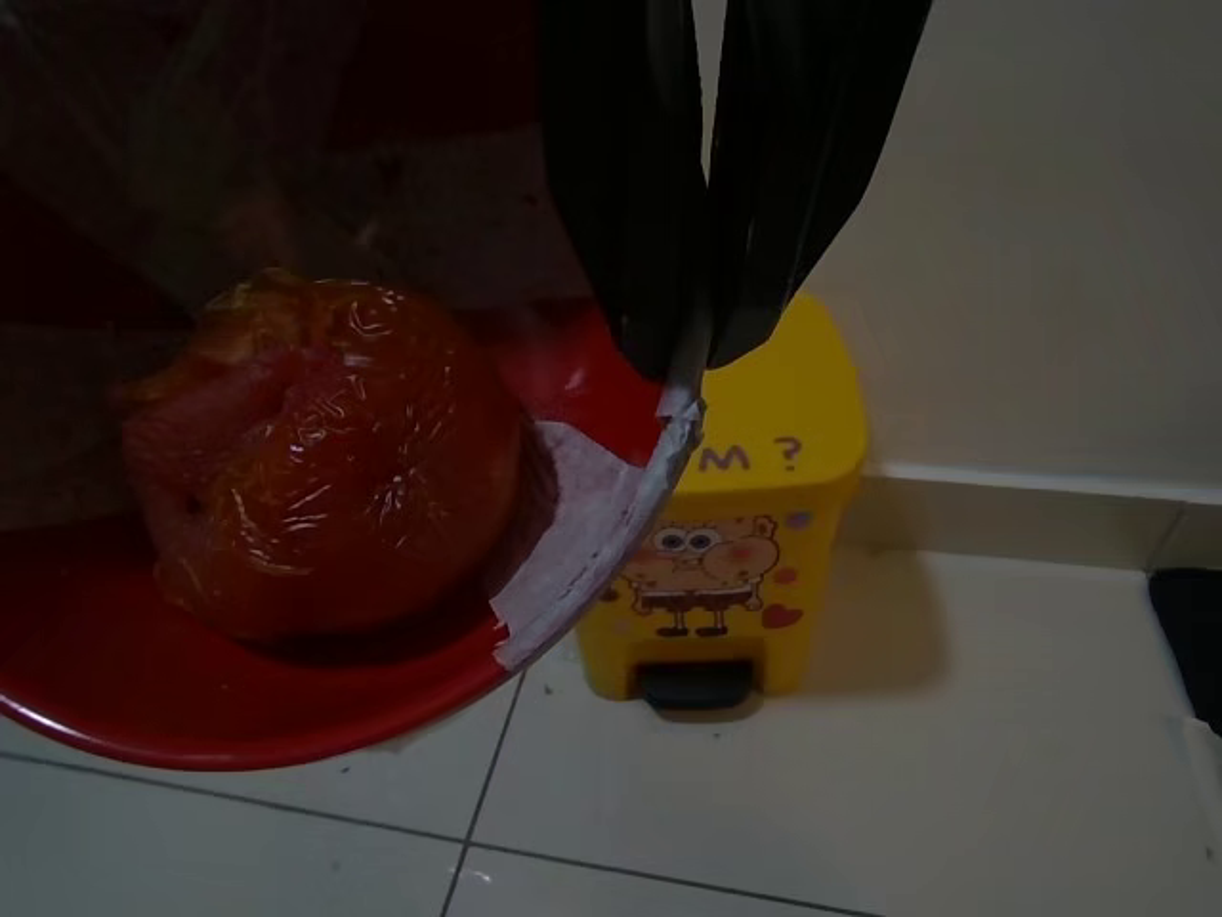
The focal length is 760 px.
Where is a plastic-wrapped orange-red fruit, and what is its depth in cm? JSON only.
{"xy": [325, 447], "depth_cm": 12.3}
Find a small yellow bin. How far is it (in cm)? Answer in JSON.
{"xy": [722, 583], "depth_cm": 47.8}
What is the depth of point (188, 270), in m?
0.160
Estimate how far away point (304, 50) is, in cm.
14.4
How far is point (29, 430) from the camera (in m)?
0.138
